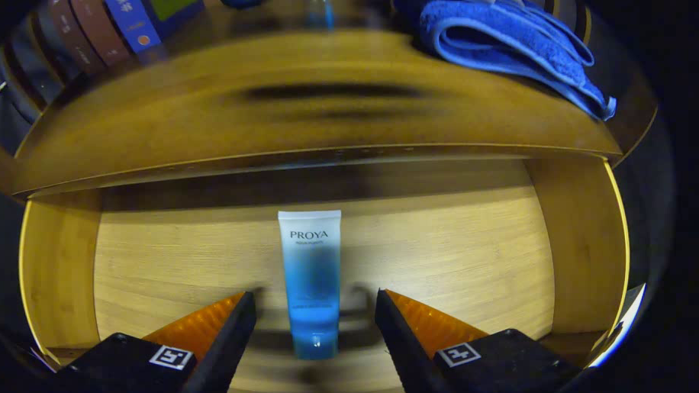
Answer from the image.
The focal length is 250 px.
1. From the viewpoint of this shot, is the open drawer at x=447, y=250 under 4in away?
No.
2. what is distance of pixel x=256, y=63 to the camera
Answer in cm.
13.4cm.
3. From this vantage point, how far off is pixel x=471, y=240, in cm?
20.3cm.
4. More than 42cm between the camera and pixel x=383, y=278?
No.
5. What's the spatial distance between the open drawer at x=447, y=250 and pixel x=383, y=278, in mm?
62mm.
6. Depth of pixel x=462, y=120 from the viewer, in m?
0.115m.
